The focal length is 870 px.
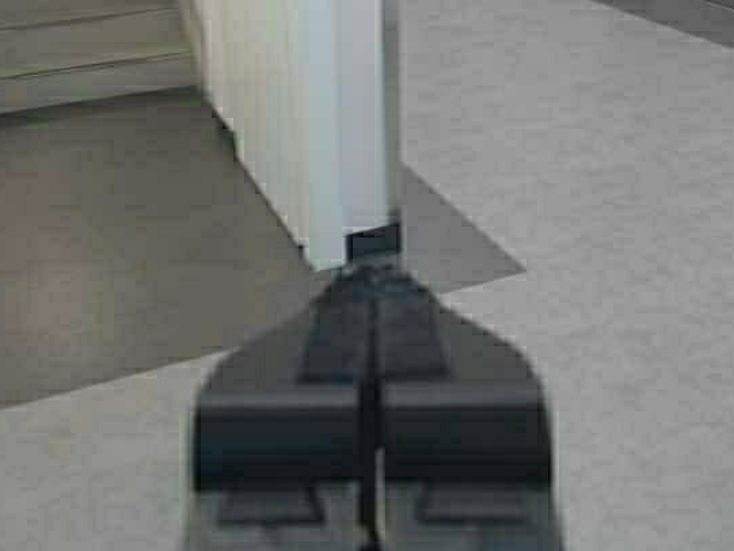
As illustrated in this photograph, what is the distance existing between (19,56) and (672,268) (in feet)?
9.456

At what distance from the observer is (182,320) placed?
7.497ft

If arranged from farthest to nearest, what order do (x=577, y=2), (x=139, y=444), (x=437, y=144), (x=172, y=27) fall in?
(x=577, y=2), (x=172, y=27), (x=437, y=144), (x=139, y=444)

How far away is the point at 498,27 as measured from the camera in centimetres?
458.3

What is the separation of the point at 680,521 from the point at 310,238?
122.7 cm

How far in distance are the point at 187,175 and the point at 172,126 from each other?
0.530 meters

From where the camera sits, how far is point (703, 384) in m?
1.911

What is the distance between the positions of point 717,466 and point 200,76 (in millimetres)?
2902

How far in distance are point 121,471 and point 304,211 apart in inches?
34.86

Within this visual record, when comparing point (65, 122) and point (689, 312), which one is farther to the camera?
point (65, 122)

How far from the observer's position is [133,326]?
2.280 m

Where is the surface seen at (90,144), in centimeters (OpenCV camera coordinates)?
(-106.2, -50.5, 341.3)

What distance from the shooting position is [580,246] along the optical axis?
8.172ft

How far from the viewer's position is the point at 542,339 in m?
2.104

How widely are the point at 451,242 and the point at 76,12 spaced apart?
7.986ft

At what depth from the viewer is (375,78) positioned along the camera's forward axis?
7.439 ft

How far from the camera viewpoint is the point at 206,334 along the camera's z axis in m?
2.223

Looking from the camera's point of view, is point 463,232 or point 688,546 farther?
point 463,232

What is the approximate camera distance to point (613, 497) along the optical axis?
164.5cm

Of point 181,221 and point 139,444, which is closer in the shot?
point 139,444

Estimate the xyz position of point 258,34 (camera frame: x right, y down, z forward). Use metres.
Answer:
(-0.311, -0.689, 2.502)

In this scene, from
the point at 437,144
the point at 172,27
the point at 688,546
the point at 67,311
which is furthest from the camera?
the point at 172,27

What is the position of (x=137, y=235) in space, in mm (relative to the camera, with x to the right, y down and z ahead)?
(-700, -124, 2722)
